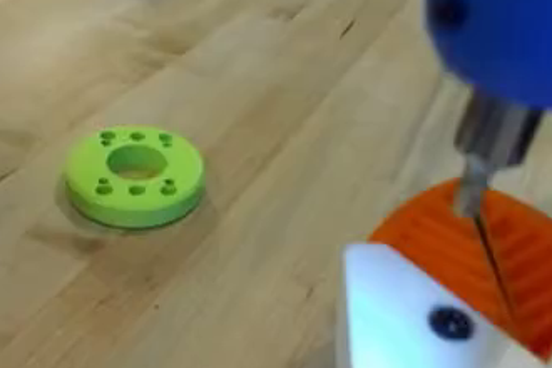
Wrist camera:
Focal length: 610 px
### How wide should I open the fingers to get around the lime-green disc at pixel column 136, row 164?
approx. 8.4 centimetres

